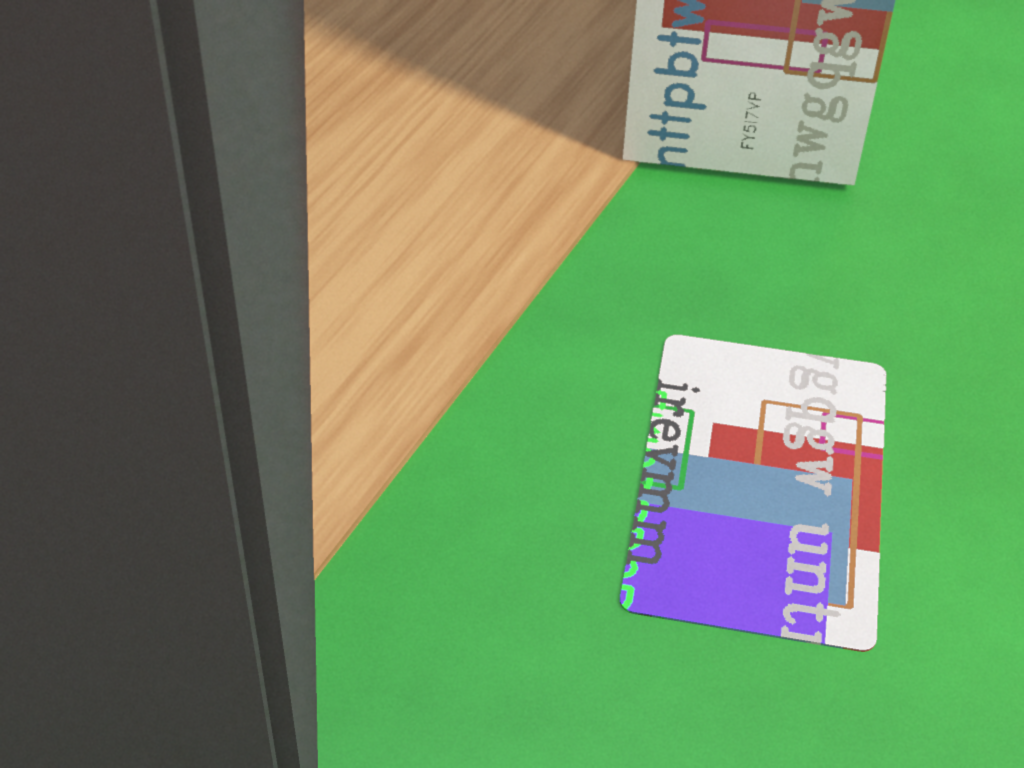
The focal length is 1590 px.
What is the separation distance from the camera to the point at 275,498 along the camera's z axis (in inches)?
9.04

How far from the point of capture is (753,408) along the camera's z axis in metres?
0.378

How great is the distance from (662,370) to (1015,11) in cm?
20.5

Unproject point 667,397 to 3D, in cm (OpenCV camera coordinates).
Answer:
(3.7, 0.3, 38.0)

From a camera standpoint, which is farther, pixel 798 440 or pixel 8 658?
pixel 798 440

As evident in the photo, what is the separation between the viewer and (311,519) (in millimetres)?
342

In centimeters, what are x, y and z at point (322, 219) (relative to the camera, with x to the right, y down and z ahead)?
(-5.0, -4.4, 42.1)

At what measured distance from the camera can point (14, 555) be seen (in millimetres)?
201

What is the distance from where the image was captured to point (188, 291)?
0.567 ft

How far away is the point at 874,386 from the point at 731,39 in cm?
9.7

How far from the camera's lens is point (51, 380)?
18.0 centimetres

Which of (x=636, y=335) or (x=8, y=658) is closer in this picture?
(x=8, y=658)

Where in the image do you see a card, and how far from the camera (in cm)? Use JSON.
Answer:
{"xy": [761, 495], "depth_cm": 35.9}

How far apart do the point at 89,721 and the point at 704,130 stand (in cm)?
25.8

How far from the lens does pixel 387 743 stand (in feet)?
1.027

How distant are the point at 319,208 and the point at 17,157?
0.877 feet

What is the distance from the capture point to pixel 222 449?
19.2cm

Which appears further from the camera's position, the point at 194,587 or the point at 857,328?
the point at 857,328
